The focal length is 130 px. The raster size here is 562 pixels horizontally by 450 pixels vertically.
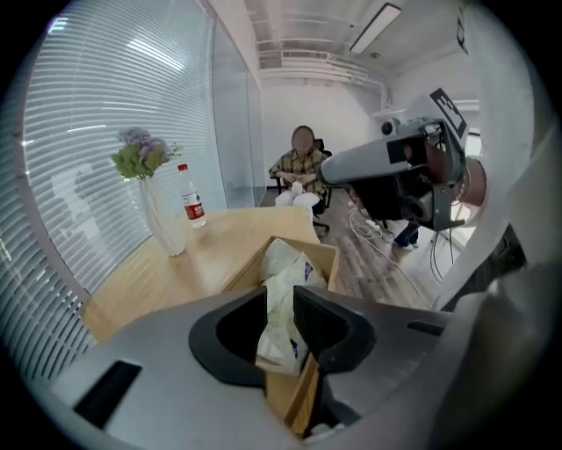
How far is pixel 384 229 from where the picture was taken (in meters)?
1.573

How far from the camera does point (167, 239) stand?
266 mm

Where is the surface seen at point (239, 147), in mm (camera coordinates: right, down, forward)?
(-470, -871, 1344)

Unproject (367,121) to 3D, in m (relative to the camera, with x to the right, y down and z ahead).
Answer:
(2.203, -2.603, 2.511)

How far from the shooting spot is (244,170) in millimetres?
1584

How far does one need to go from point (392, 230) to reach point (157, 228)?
87.33 inches

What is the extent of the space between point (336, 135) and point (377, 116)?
1.229 meters

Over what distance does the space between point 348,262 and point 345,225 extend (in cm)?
72.3

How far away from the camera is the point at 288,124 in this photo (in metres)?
2.624

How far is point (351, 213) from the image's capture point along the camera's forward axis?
6.805 feet

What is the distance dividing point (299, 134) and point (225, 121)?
2.204 ft

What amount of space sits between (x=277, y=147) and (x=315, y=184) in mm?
2178

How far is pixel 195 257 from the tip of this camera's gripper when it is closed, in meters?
0.296

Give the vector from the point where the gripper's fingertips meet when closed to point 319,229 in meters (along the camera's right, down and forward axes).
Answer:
(0.499, 0.025, 1.598)

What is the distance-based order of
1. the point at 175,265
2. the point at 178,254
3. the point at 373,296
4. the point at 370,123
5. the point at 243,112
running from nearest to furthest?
the point at 175,265
the point at 178,254
the point at 373,296
the point at 243,112
the point at 370,123

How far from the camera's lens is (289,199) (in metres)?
1.162

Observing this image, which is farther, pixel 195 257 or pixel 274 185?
pixel 274 185

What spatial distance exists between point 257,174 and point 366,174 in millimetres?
2472

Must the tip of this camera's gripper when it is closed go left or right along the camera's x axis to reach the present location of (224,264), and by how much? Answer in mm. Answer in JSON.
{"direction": "left", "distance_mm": 135}

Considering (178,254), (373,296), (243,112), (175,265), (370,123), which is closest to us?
(175,265)

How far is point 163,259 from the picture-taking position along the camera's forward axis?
0.285 metres

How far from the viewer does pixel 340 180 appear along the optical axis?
0.381 ft

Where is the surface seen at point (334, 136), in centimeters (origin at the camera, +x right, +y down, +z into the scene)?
(128.5, -210.7, 273.2)

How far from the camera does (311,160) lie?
1165mm

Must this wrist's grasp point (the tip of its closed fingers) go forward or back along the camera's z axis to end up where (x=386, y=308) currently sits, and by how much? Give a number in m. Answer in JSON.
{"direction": "back", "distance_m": 0.055}

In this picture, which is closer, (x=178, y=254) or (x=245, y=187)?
(x=178, y=254)
